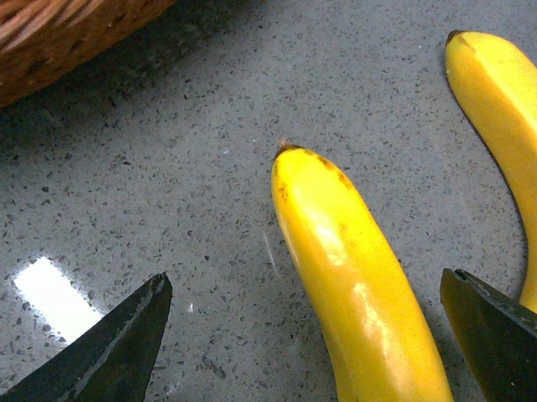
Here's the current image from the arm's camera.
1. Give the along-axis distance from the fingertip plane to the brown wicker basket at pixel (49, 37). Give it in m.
roughly 0.051 meters
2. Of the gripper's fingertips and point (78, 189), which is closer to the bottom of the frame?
the gripper's fingertips
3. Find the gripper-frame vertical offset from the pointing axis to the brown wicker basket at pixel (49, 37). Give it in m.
0.063 meters up
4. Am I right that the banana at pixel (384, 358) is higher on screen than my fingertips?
no
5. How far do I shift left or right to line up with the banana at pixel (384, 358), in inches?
1.2 inches right
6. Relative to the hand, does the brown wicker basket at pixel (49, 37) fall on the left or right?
left
